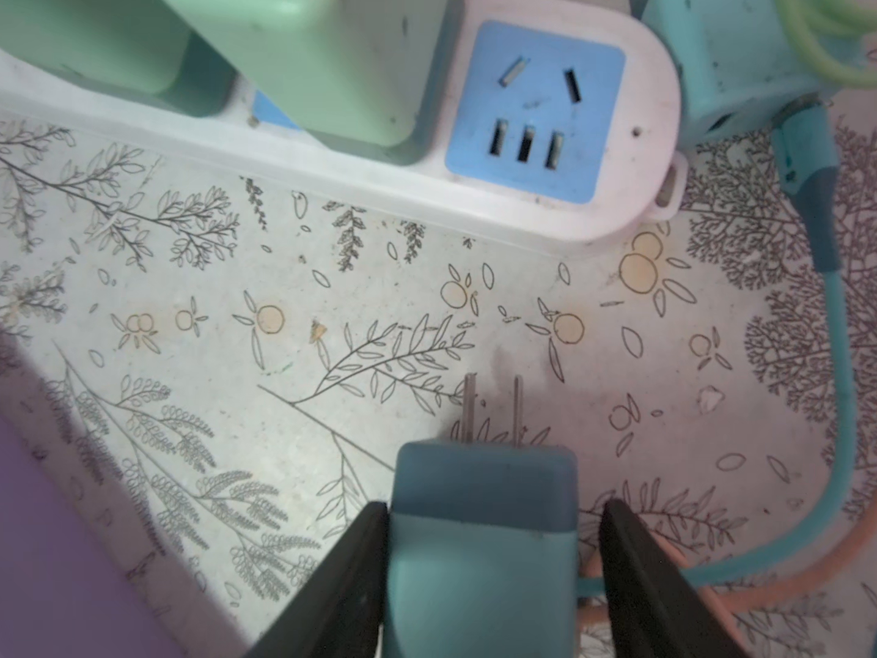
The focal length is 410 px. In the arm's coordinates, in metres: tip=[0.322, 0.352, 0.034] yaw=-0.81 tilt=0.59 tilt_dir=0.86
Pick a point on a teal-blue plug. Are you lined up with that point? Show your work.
Teal-blue plug: at (480, 558)
Where the gripper would land: (498, 530)
Gap right in the picture: about -0.004 m
Gap up in the picture: about -0.001 m
Picture right, in the arm's axes = (cos(yaw), sin(yaw)) = (cos(-0.81), sin(-0.81)) = (0.689, -0.724)
Picture up, in the arm's axes = (-sin(yaw), cos(yaw)) = (0.724, 0.689)
Move = gap right * picture right + gap up * picture up = -0.004 * (0.689, -0.724) + (-0.001) * (0.724, 0.689) = (-0.003, 0.002) m
Goal = tip + move = (0.322, 0.352) + (-0.003, 0.002) = (0.319, 0.354) m
Length of the move = sqrt((-0.003)^2 + 0.002^2) = 0.004 m
Lined up (within 0.02 m)? 0.004 < 0.02, so yes
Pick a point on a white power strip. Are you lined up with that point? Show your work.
White power strip: at (359, 170)
Where the gripper would land: (498, 530)
Gap right in the picture: about -0.032 m
Gap up in the picture: about 0.076 m
Picture right, in the arm's axes = (cos(yaw), sin(yaw)) = (cos(-0.81), sin(-0.81)) = (0.689, -0.724)
Picture up, in the arm's axes = (-sin(yaw), cos(yaw)) = (0.724, 0.689)
Move = gap right * picture right + gap up * picture up = -0.032 * (0.689, -0.724) + 0.076 * (0.724, 0.689) = (0.033, 0.076) m
Goal = tip + move = (0.322, 0.352) + (0.033, 0.076) = (0.355, 0.428) m
Length of the move = sqrt(0.033^2 + 0.076^2) = 0.083 m
Lined up (within 0.02 m)? 0.083 >= 0.02, so no
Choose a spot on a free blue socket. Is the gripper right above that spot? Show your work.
Free blue socket: at (535, 109)
Where the gripper would land: (498, 530)
Gap right in the picture: about 0.008 m
Gap up in the picture: about 0.089 m
Picture right, in the arm's axes = (cos(yaw), sin(yaw)) = (cos(-0.81), sin(-0.81)) = (0.689, -0.724)
Picture up, in the arm's axes = (-sin(yaw), cos(yaw)) = (0.724, 0.689)
Move = gap right * picture right + gap up * picture up = 0.008 * (0.689, -0.724) + 0.089 * (0.724, 0.689) = (0.070, 0.056) m
Goal = tip + move = (0.322, 0.352) + (0.070, 0.056) = (0.392, 0.408) m
Length of the move = sqrt(0.070^2 + 0.056^2) = 0.090 m
Lined up (within 0.02 m)? 0.090 >= 0.02, so no
